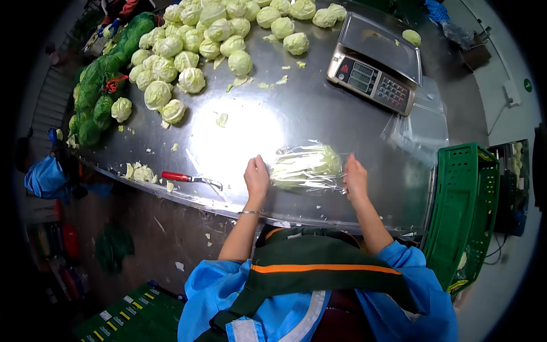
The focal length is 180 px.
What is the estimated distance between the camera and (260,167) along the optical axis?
0.442m

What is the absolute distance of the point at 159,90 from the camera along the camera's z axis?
47.3 cm

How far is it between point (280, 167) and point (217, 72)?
45.0cm

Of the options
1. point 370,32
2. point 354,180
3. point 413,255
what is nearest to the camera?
point 413,255

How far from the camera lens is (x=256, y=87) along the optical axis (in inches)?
21.96

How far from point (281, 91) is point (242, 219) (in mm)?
426

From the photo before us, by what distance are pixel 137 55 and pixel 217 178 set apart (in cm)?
76.0

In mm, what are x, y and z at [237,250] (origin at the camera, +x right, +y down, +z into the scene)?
(-95, 178, 343)

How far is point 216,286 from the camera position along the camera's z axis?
0.603 feet

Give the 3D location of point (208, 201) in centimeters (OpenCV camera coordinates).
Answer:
(-23.5, 11.0, 53.0)

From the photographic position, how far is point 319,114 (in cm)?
55.2

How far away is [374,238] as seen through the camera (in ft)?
1.053

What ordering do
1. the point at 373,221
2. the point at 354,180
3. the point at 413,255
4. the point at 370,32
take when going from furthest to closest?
1. the point at 370,32
2. the point at 354,180
3. the point at 373,221
4. the point at 413,255

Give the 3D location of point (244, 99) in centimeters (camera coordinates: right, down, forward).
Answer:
(-12.2, -22.9, 55.4)

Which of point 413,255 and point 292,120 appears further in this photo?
point 292,120

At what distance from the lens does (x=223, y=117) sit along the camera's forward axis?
1.787ft

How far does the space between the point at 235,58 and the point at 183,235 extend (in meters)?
1.473

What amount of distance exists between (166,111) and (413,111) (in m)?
0.926

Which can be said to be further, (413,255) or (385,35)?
(385,35)

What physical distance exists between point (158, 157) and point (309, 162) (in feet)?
1.789

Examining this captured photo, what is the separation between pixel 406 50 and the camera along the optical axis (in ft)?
1.483

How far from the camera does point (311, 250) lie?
270 mm
